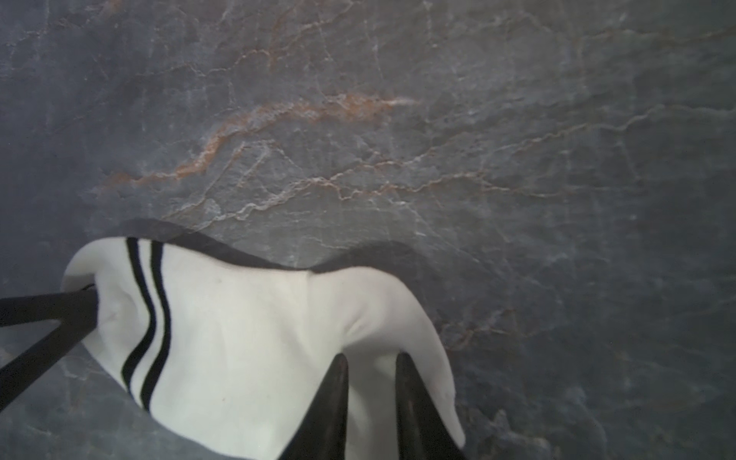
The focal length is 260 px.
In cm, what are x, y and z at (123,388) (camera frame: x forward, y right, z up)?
(13.3, -12.7, -7.9)

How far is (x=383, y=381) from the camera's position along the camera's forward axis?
9.7cm

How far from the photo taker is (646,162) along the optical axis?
8.1cm

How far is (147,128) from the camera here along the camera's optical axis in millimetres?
137

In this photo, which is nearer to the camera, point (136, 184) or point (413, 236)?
point (413, 236)

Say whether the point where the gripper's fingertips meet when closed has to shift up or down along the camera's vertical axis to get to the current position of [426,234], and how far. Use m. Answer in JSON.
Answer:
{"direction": "up", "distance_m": 0.047}

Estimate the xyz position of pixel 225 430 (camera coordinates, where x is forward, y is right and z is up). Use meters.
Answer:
(0.113, -0.063, -0.085)

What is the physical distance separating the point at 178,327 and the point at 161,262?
0.03 metres

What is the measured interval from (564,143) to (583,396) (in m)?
0.08

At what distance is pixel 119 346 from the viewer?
133 mm

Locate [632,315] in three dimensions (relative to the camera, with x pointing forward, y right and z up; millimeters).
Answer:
(81, 83, -27)

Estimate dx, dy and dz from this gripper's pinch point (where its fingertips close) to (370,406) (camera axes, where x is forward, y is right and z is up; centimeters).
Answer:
(0.2, 0.0, -1.4)

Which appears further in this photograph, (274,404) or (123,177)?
(123,177)

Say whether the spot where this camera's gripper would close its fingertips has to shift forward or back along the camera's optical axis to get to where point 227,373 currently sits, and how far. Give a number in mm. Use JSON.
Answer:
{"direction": "forward", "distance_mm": 19}

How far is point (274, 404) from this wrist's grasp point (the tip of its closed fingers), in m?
0.05

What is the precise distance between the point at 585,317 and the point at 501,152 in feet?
0.19

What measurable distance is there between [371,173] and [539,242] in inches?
2.54

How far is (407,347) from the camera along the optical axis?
0.314 ft

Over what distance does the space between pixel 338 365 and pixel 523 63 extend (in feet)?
0.38

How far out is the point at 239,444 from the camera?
0.11 metres

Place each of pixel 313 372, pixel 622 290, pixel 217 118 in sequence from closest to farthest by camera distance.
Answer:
pixel 622 290, pixel 313 372, pixel 217 118

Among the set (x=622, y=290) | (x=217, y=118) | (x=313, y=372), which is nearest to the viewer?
(x=622, y=290)

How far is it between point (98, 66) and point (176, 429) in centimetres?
18.9

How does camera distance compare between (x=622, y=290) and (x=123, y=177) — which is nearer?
(x=622, y=290)

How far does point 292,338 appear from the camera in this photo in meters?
0.11

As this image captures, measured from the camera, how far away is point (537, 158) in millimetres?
89

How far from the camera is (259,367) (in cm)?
11.0
